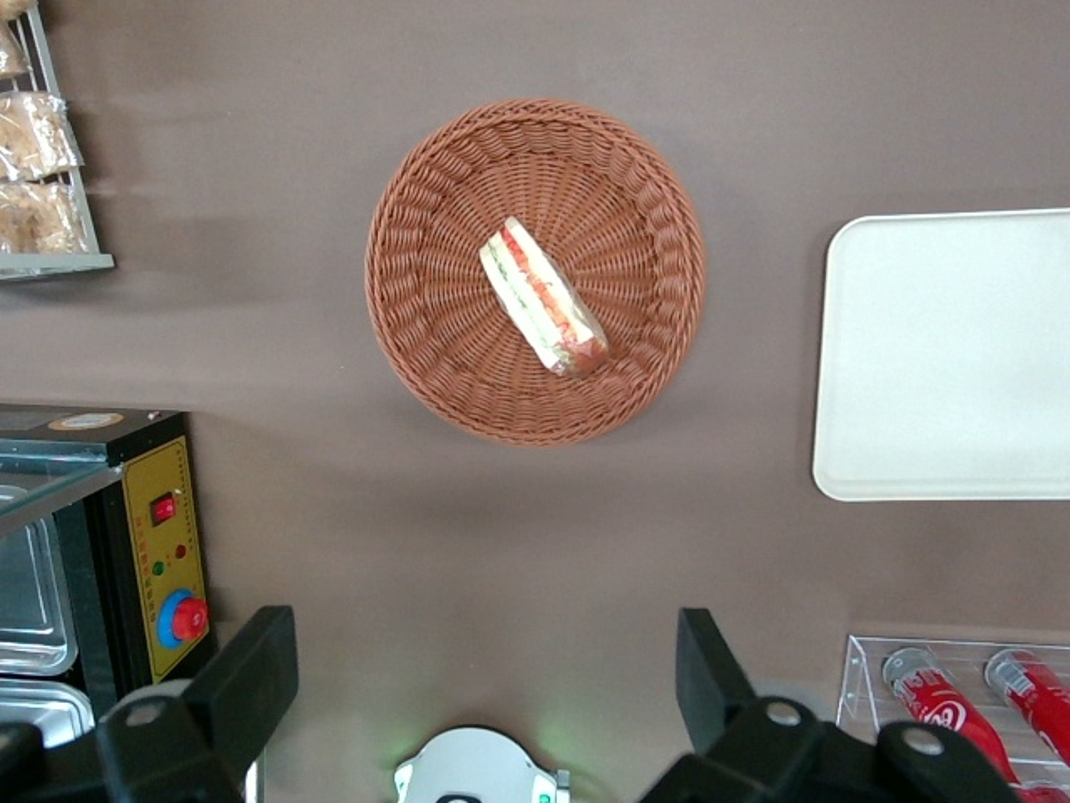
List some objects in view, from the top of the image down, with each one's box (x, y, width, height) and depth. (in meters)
1. gray wire rack: [0, 7, 115, 274]; 0.624 m
2. brown wicker basket: [366, 99, 338, 346]; 0.575 m
3. packaged bread: [0, 182, 87, 72]; 0.597 m
4. white tray: [813, 209, 257, 291]; 0.592 m
5. packaged bread: [480, 217, 129, 159]; 0.521 m
6. metal tray: [0, 485, 77, 191]; 0.613 m
7. clear plastic bin: [836, 636, 234, 155]; 0.681 m
8. red soda bottle: [883, 647, 135, 136]; 0.626 m
9. red soda bottle: [985, 649, 85, 116]; 0.626 m
10. metal tray: [0, 679, 94, 69]; 0.629 m

